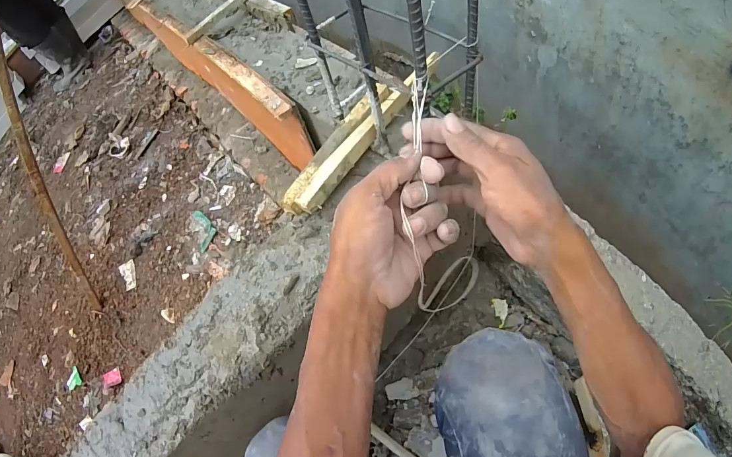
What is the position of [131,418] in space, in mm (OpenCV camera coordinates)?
(-332, 255, 454)

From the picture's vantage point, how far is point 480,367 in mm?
350

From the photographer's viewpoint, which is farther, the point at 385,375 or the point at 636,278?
the point at 385,375

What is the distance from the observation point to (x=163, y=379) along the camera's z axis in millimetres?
476

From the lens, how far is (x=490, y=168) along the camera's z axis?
0.301 meters

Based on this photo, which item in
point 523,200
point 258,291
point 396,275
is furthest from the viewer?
point 258,291

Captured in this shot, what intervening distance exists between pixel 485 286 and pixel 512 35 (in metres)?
0.820

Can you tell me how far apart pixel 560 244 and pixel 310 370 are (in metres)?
0.221

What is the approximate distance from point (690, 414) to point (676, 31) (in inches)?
32.73

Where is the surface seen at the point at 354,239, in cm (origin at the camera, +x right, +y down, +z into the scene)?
(-0.9, 0.8, 30.4)

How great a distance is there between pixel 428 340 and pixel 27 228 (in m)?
1.461

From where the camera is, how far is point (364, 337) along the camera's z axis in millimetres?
316

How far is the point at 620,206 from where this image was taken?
4.053 feet

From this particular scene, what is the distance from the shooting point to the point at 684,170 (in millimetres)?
882

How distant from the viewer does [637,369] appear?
28.3 centimetres

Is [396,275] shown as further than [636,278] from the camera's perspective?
No

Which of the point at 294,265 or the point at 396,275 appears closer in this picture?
the point at 396,275

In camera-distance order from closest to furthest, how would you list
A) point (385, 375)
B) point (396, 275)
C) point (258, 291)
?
point (396, 275), point (258, 291), point (385, 375)

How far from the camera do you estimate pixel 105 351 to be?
0.873 meters

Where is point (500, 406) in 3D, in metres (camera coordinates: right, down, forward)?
(0.122, 0.158, 0.328)

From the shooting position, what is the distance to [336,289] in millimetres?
308

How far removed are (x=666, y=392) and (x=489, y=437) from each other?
17.7 cm

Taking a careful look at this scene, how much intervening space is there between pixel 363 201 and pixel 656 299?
21.32 inches
